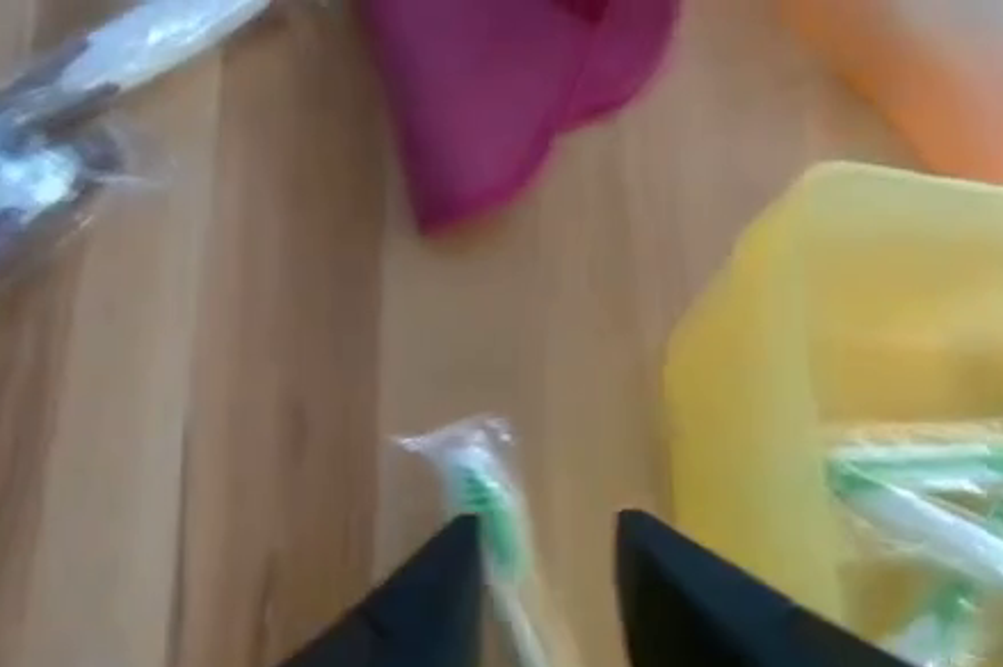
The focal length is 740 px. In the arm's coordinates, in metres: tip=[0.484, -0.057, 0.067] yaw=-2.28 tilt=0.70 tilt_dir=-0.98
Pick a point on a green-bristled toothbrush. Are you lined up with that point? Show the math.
Green-bristled toothbrush: at (483, 492)
Spot straight below the gripper: (468, 578)
Gap right in the picture: about 0.001 m
Gap up in the picture: about 0.018 m
Picture right, in the arm's axes = (cos(yaw), sin(yaw)) = (cos(-2.28), sin(-2.28)) = (-0.651, -0.759)
Picture up, in the arm's axes = (-sin(yaw), cos(yaw)) = (0.759, -0.651)
Move = gap right * picture right + gap up * picture up = 0.001 * (-0.651, -0.759) + 0.018 * (0.759, -0.651) = (0.013, -0.012) m
Target = tip + move = (0.484, -0.057) + (0.013, -0.012) = (0.497, -0.069) m
Distance to move = sqrt(0.013^2 + (-0.012)^2) = 0.018 m
Lined up (within 0.02 m)? 0.018 < 0.02, so yes
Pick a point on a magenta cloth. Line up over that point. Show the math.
Magenta cloth: at (503, 69)
Spot straight below the gripper: (468, 578)
Gap right in the picture: about 0.004 m
Gap up in the picture: about 0.133 m
Picture right, in the arm's axes = (cos(yaw), sin(yaw)) = (cos(-2.28), sin(-2.28)) = (-0.651, -0.759)
Picture up, in the arm's axes = (-sin(yaw), cos(yaw)) = (0.759, -0.651)
Move = gap right * picture right + gap up * picture up = 0.004 * (-0.651, -0.759) + 0.133 * (0.759, -0.651) = (0.098, -0.090) m
Target = tip + move = (0.484, -0.057) + (0.098, -0.090) = (0.582, -0.147) m
Distance to move = sqrt(0.098^2 + (-0.090)^2) = 0.133 m
Lined up before moving (within 0.02 m)? 0.133 >= 0.02, so no
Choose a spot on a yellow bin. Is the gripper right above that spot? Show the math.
Yellow bin: at (919, 295)
Spot straight below the gripper: (468, 578)
Gap right in the picture: about 0.118 m
Gap up in the picture: about 0.075 m
Picture right, in the arm's axes = (cos(yaw), sin(yaw)) = (cos(-2.28), sin(-2.28)) = (-0.651, -0.759)
Picture up, in the arm's axes = (-sin(yaw), cos(yaw)) = (0.759, -0.651)
Move = gap right * picture right + gap up * picture up = 0.118 * (-0.651, -0.759) + 0.075 * (0.759, -0.651) = (-0.020, -0.138) m
Target = tip + move = (0.484, -0.057) + (-0.020, -0.138) = (0.464, -0.195) m
Distance to move = sqrt((-0.020)^2 + (-0.138)^2) = 0.139 m
Lined up (within 0.02 m)? 0.139 >= 0.02, so no
